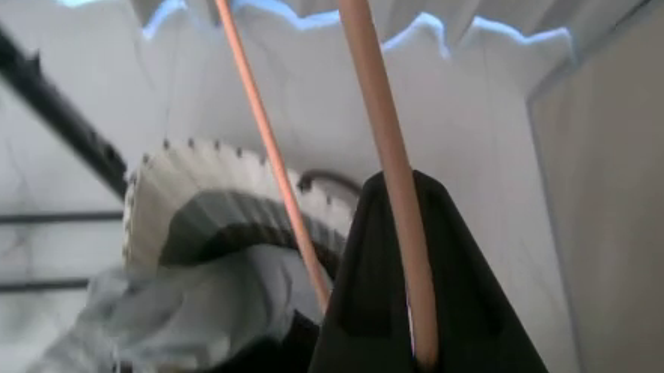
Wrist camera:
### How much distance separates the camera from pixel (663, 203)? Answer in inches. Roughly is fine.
35 in

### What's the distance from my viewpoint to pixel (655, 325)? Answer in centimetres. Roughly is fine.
89 cm

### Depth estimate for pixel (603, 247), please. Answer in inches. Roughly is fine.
40 in

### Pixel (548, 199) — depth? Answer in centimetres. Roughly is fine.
119 cm

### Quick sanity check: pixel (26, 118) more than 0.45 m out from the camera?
Yes

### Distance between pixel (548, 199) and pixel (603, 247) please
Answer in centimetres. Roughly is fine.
20 cm

